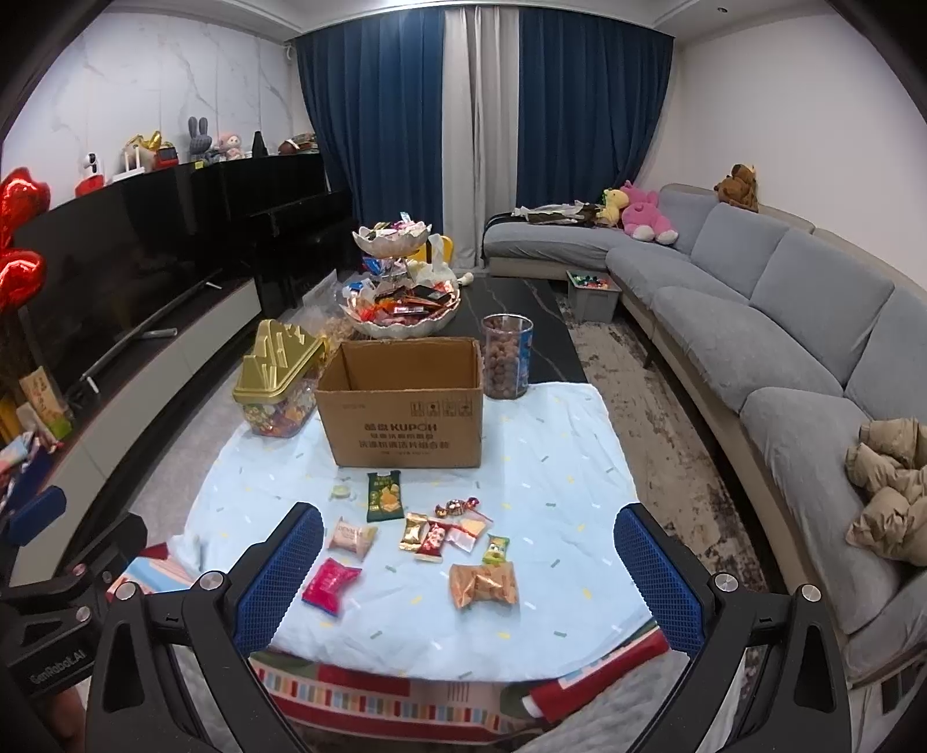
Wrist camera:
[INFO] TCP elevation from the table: 0.308 m
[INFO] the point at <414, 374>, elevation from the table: 0.084 m
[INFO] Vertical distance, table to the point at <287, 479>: 0.000 m
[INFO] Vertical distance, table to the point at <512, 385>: 0.031 m
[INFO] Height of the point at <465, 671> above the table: 0.000 m
